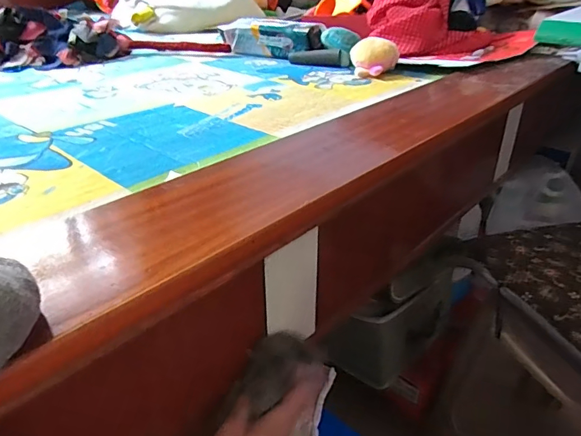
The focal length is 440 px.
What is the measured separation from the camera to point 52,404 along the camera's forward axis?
0.898 feet

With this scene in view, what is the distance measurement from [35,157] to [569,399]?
27.09 inches

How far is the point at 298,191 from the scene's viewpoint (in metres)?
0.403

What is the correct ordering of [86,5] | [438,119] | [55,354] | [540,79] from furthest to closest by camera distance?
[86,5], [540,79], [438,119], [55,354]

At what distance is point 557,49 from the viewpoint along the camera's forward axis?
91.1 centimetres

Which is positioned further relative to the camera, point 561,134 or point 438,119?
point 561,134

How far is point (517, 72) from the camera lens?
2.617ft

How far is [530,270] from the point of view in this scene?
1.924 feet

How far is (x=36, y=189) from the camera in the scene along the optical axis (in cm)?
44.9

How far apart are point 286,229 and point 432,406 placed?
606mm

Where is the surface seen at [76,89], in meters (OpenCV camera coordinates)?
(-0.362, -0.217, 0.749)

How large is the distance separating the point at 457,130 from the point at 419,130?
2.42 inches

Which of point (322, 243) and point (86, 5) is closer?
point (322, 243)

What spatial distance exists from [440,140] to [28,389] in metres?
0.488

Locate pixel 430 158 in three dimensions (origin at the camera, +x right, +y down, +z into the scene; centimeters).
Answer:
(17.5, -7.4, 55.5)

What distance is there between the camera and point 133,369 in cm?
31.4

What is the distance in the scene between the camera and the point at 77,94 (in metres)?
0.720

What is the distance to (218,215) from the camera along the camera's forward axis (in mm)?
366

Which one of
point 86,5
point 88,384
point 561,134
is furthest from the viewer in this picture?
point 86,5

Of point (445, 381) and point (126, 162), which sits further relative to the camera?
point (445, 381)

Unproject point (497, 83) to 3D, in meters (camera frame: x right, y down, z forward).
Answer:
(0.348, -0.226, 0.745)

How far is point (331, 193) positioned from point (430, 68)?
1.851 ft

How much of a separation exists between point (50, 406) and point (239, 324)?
170 millimetres
